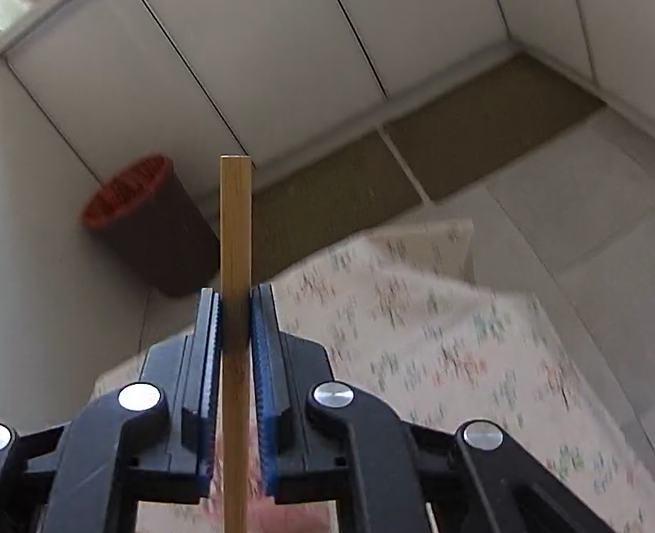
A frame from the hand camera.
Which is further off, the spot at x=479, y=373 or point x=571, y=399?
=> spot at x=479, y=373
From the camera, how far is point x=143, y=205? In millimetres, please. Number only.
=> 982
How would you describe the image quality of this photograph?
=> The image is somewhat soft and grainy, with rather dim, muted lighting.
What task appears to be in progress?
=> Gripping a wooden stick
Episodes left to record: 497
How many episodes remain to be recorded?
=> There are 497 episodes left to record.
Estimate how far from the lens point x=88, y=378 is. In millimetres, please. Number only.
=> 895
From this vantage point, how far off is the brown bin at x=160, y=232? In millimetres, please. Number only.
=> 1048
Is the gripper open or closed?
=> Nearly closed
